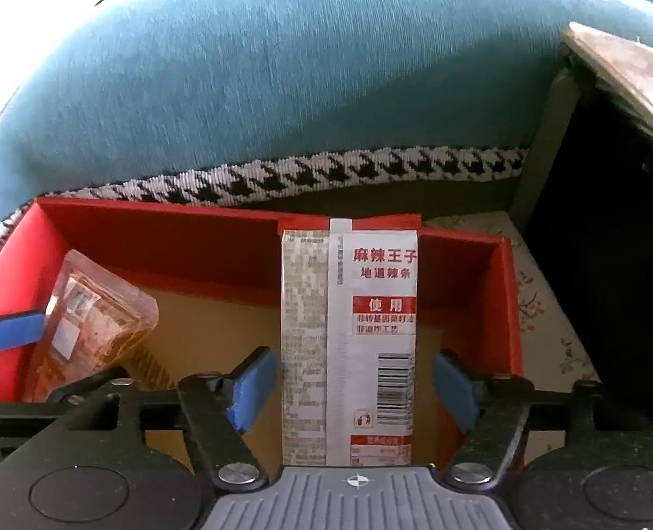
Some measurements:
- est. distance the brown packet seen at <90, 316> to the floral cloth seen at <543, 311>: 26.0 centimetres
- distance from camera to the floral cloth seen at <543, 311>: 21.6 centimetres
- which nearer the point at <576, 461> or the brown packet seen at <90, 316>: the point at <576, 461>
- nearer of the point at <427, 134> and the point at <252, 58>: the point at <252, 58>
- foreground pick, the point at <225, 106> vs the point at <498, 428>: the point at <498, 428>
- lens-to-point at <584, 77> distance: 15.7 centimetres
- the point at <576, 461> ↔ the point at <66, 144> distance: 25.0 centimetres
